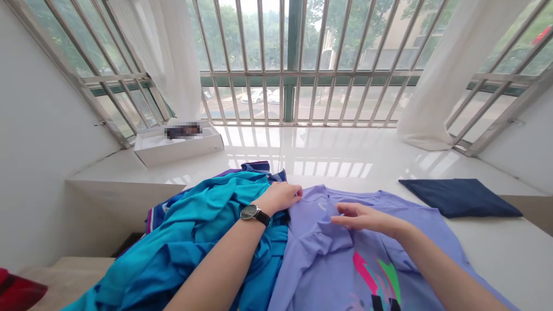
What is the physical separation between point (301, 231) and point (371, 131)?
3.489 feet

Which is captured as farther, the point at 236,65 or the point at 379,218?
the point at 236,65

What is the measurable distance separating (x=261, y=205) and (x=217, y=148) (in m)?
0.612

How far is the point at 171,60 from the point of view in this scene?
765mm

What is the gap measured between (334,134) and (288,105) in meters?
0.430

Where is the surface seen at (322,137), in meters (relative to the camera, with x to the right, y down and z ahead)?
(0.333, -0.177, 1.211)

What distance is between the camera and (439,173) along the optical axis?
100.7cm

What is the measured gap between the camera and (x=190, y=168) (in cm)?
84.2

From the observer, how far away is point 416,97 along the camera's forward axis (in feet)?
2.726

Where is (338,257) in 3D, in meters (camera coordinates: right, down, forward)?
(0.124, 0.264, 0.354)

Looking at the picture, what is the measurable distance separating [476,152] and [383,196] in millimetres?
694

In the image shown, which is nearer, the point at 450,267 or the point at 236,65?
the point at 450,267

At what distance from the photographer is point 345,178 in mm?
1519

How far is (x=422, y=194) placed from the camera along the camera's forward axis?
48.2 cm

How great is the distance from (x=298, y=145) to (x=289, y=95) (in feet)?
1.595

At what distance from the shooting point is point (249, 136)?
1272 mm

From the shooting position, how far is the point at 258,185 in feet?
1.474

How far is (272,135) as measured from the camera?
1246mm

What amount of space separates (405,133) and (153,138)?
52.34 inches

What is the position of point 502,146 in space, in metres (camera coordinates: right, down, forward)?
(0.929, -0.050, 0.680)
